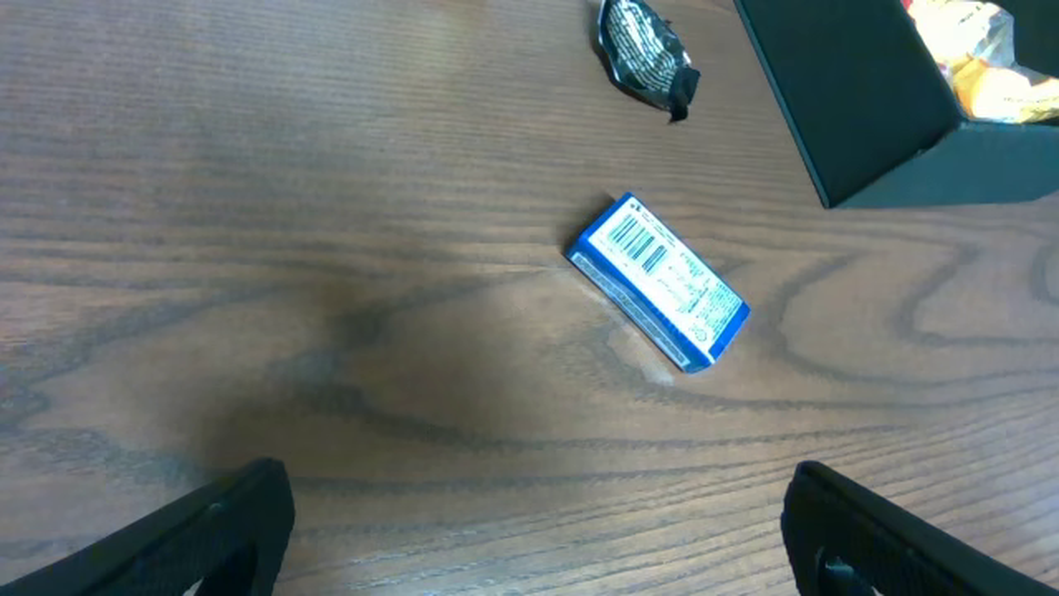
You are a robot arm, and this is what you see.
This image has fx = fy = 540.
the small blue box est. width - 1.5 in
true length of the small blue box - 3.0 in
